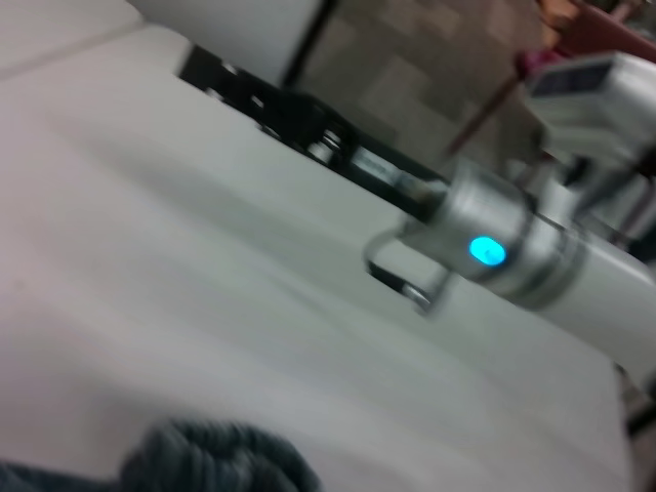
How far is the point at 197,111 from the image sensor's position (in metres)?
0.564

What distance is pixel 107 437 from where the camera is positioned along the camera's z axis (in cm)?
31.0

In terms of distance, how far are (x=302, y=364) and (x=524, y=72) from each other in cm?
121.0

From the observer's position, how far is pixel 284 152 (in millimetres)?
582

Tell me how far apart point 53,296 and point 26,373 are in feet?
0.174

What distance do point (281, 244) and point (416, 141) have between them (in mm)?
1849

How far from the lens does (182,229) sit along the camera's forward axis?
1.452ft

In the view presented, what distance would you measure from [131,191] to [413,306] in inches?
9.14

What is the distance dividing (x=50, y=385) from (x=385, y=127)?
2003 millimetres

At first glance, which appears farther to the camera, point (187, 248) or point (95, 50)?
point (95, 50)

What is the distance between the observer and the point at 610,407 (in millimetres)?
523

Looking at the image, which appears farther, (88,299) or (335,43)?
(335,43)

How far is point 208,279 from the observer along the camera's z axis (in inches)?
16.48

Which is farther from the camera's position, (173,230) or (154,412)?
(173,230)

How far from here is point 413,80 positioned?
105.58 inches

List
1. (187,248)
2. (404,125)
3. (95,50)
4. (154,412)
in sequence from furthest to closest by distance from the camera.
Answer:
1. (404,125)
2. (95,50)
3. (187,248)
4. (154,412)

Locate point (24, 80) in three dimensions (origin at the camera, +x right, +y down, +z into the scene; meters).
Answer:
(-0.227, -0.129, 0.483)

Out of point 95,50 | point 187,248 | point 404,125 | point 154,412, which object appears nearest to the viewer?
point 154,412

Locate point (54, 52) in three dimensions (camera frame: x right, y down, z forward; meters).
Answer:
(-0.223, -0.164, 0.528)

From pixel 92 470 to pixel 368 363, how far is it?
196mm

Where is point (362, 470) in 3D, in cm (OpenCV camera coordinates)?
(2.4, 12.9, 36.4)

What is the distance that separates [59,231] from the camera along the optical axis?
1.280 ft

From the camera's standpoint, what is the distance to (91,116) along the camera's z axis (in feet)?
1.603
